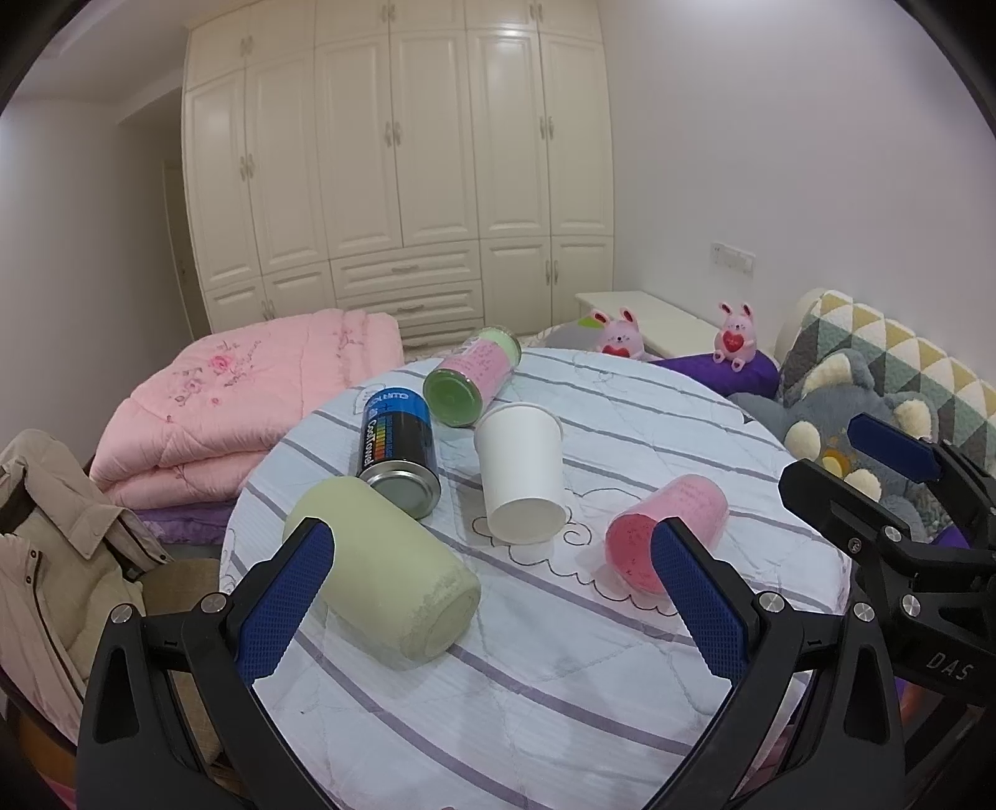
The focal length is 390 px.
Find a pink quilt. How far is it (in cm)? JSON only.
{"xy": [188, 437], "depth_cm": 68.9}
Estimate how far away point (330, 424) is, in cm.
41.0
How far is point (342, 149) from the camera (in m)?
1.489
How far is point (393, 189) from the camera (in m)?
1.657
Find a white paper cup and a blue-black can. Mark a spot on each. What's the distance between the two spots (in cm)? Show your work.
White paper cup: pixel (516, 440), depth ≈ 27.3 cm
Blue-black can: pixel (399, 468), depth ≈ 26.1 cm
Difference across the image ≈ 8.4 cm
Depth difference = 27.3 − 26.1 = 1.2 cm
Straight-line distance = √(difference across the image² + depth difference²) = √(8.4² + 1.2²) = 8.5 cm
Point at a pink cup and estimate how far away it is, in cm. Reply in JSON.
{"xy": [693, 499], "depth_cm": 21.2}
